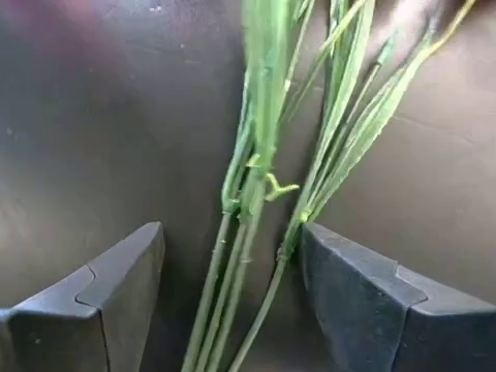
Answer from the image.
the stem seen at [218, 252] vertical offset from gripper line, gripper frame: 0.3 cm down
the stem seen at [218, 252] offset from gripper (L/R): 0.6 cm to the left
